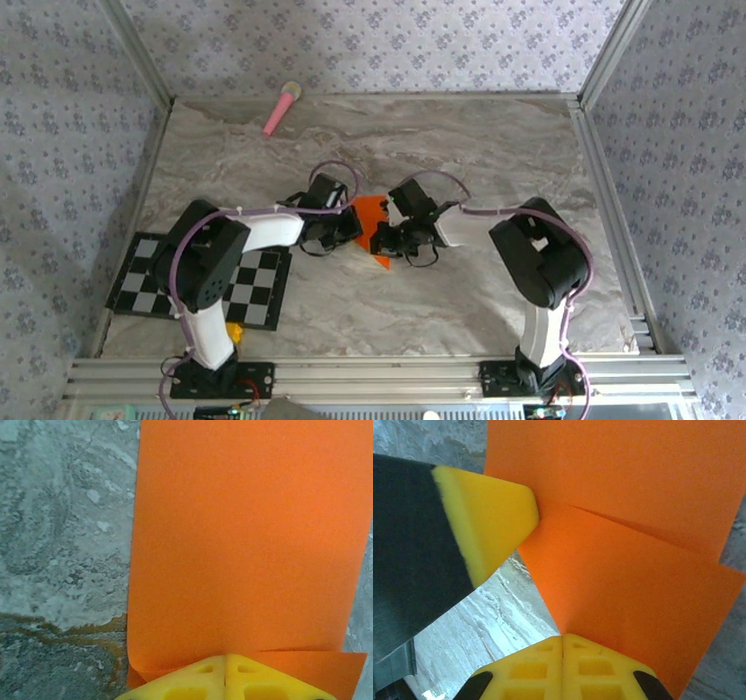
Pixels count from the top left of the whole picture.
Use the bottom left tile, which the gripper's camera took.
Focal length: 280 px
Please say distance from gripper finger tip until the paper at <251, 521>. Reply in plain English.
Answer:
The fingertips are 49 mm from the paper at <251, 521>.
